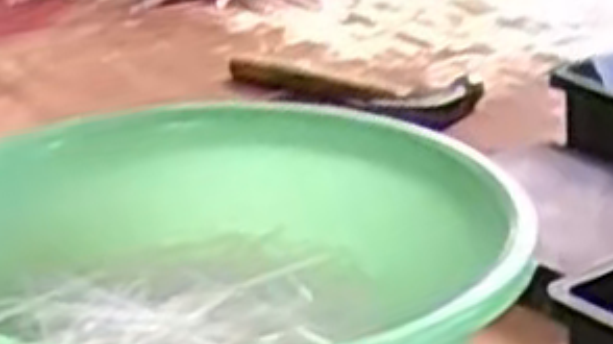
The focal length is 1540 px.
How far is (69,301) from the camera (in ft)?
2.67

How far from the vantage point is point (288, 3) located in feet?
4.92

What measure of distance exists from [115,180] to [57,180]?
0.03m

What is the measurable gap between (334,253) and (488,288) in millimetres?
213

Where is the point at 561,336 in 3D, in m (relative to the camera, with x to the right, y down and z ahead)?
(0.140, 0.091, 0.846)

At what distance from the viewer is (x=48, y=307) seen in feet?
2.63

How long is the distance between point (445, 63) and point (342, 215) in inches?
20.08

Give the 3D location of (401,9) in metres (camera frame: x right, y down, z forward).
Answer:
(0.094, -0.161, 1.542)

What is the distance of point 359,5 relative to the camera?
1524 mm

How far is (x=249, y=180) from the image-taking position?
87.3 centimetres

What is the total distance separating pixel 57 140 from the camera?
0.85 metres

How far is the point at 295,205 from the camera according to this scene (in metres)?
0.87

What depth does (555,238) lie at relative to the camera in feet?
3.07

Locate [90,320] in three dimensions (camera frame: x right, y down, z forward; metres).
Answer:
(-0.112, 0.077, 0.795)

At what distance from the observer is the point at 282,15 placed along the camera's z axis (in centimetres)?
147.1
